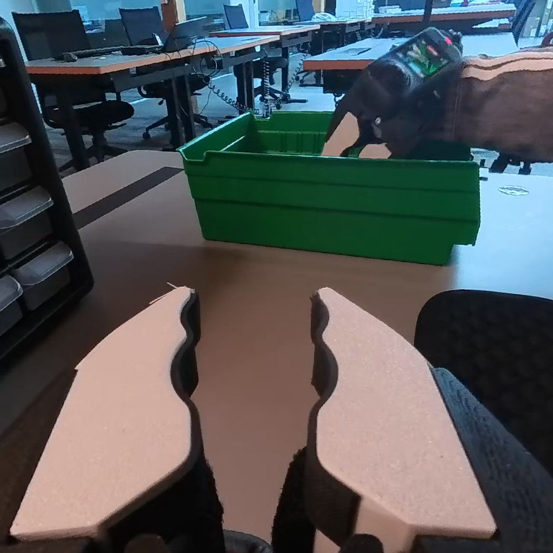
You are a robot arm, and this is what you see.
Which is the more distant of point (176, 100) and point (486, 278)?
point (176, 100)
Roughly how far is point (176, 100) from point (439, 535) in the actual scene? (in centimetres) A rough figure will do. Spell it out.
three hundred fifty-three centimetres
Is point (191, 513) less than 20 centimetres from the camera? (Y/N)
Y
Who is nearer to the camera, point (439, 535) or point (291, 161)?
point (439, 535)
